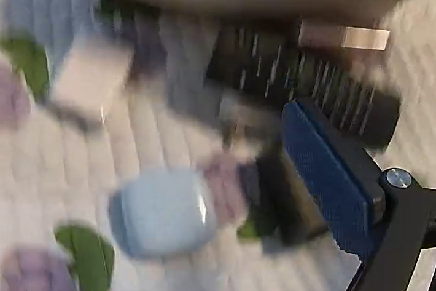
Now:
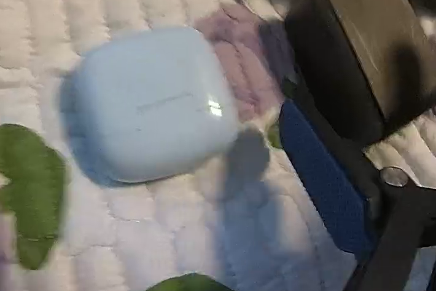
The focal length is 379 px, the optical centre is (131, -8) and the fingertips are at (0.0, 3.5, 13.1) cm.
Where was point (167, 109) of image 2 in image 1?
[176, 216]
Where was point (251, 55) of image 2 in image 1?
[231, 185]
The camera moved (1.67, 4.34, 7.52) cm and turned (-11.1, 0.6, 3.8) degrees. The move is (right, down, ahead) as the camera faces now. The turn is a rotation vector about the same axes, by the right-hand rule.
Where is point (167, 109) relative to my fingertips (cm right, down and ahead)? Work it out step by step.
Same point in image 1: (176, 216)
Lens distortion: too large to triangulate
Depth by eye ≈ 10.8 cm
Right of the camera = (x - centre x) · depth / focal length = (167 - 131) · 10.8 / 379 = 1.0 cm
Down from the camera = (y - centre y) · depth / focal length = (109 - (-8)) · 10.8 / 379 = 3.3 cm
Offset = (right, down, depth) - fingertips = (1.0, 3.3, 10.8) - (0.0, 3.5, 13.1) = (1.0, -0.2, -2.3) cm
Would the fingertips close on that exact spot? yes
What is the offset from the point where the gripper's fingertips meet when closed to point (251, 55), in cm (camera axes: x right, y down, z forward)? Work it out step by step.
Same point in image 1: (231, 185)
Lens distortion: too large to triangulate
Depth by eye ≈ 13.6 cm
Right of the camera ≈ 4.5 cm
Down from the camera ≈ 2.3 cm
Offset = (right, down, depth) - fingertips = (4.5, 2.3, 13.6) - (0.0, 3.5, 13.1) = (4.5, -1.2, 0.5) cm
Would the fingertips close on that exact spot? maybe
